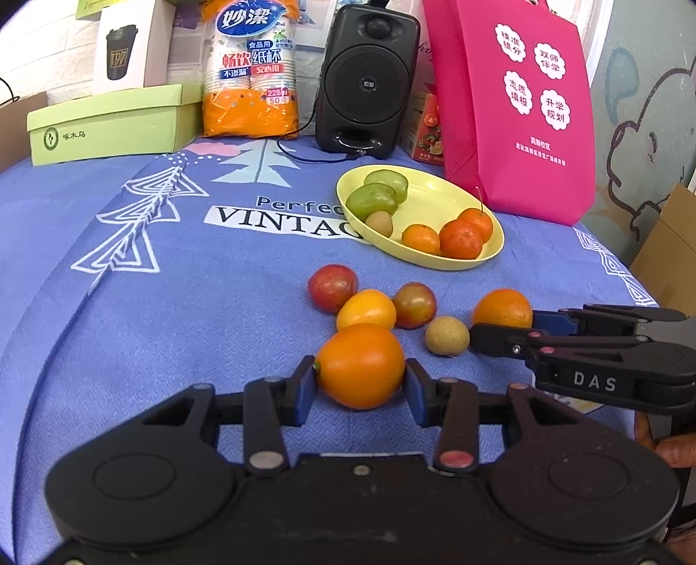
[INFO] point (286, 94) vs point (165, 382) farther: point (286, 94)
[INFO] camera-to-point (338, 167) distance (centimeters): 41
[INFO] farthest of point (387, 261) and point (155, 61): point (155, 61)
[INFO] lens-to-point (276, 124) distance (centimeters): 43
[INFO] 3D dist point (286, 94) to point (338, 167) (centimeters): 15
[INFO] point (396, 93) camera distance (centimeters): 40
